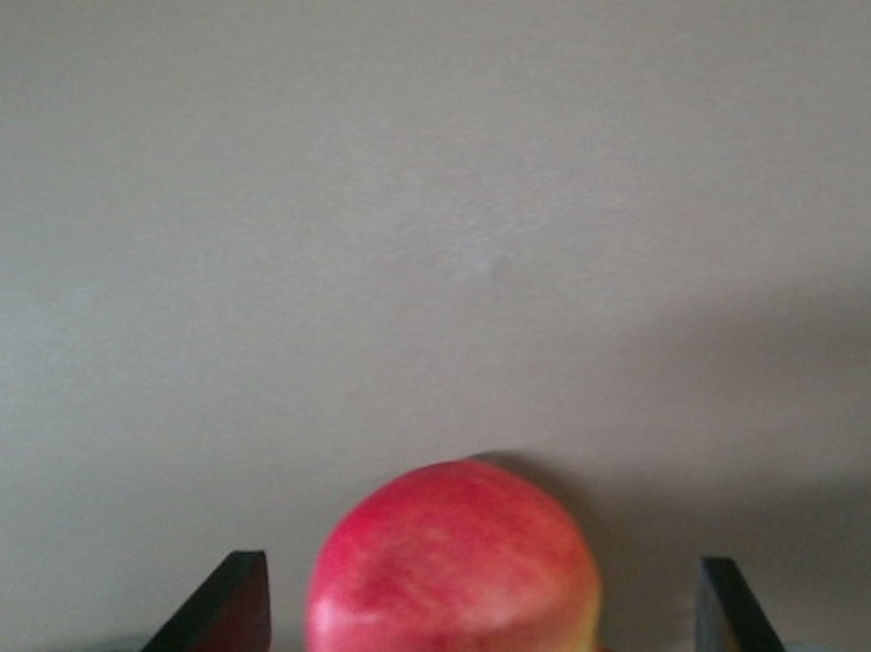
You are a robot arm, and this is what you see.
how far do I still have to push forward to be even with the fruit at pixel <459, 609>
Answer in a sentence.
The forward offset of the fruit at pixel <459, 609> from the gripper's fingertips along the gripper's pointing direction is 0.8 cm.
